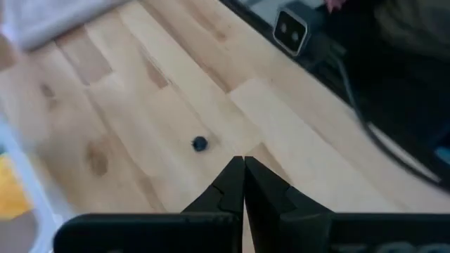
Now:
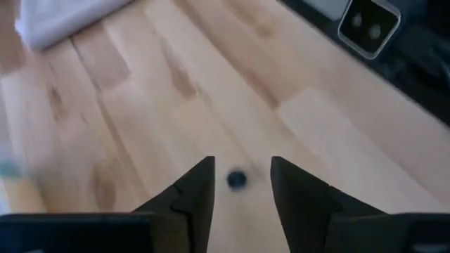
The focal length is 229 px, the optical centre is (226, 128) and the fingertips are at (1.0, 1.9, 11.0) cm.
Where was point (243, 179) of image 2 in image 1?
[205, 144]
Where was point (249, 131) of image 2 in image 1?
[209, 111]
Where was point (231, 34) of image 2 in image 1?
[195, 38]
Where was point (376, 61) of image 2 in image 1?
[299, 57]
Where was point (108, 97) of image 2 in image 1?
[94, 89]
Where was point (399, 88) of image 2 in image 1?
[316, 76]
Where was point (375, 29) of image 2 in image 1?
[294, 34]
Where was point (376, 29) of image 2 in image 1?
[295, 34]
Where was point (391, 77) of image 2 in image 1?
[311, 69]
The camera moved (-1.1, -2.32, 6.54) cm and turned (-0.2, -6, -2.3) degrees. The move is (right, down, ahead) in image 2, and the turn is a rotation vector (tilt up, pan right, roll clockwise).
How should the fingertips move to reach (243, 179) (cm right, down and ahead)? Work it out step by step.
In image 1: (205, 144)
Lens distortion: small
Corrected for the turn = (205, 144) rotated by (0.2, 6, 2.3) degrees = (228, 143)
Disparity in y = 143 - 179 = -36 px
Pixels from centre = 143 - 128 = 15 px
Depth = (focal length × move down - pixels from centre × move ahead) / disparity = (229 × (-2.32) - 15 × 6.54) / (-36) = (-531.28 - 98.1) / (-36) = -629.38 / (-36) = 17.5 cm
Right of the camera = (x - centre x) × depth / focal length = (243 - 226) × 17.5 / 229 = 1.3 cm
Down from the camera = (y - centre y) × depth / focal length = (179 - 128) × 17.5 / 229 = 3.9 cm
From the fingertips = (right, down, depth) - fingertips = (1.3, 3.9, 17.5) - (1.0, 1.9, 11.0) = (0.3, 2.0, 6.5) cm
Between the fingers? no
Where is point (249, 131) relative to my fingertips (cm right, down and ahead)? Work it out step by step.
In image 1: (209, 111)
Lens distortion: small
Corrected for the turn = (209, 111) rotated by (0.2, 6, 2.3) degrees = (234, 110)
Disparity in y = 110 - 131 = -21 px
Pixels from centre = 110 - 128 = -18 px
Depth = (focal length × move down - pixels from centre × move ahead) / disparity = (229 × (-2.32) - (-18) × 6.54) / (-21) = (-531.28 - (-117.72)) / (-21) = -413.56 / (-21) = 19.7 cm
Right of the camera = (x - centre x) × depth / focal length = (249 - 226) × 19.7 / 229 = 2.0 cm
Down from the camera = (y - centre y) × depth / focal length = (131 - 128) × 19.7 / 229 = 0.3 cm
From the fingertips = (right, down, depth) - fingertips = (2.0, 0.3, 19.7) - (1.0, 1.9, 11.0) = (1.0, -1.6, 8.7) cm
Between the fingers? no
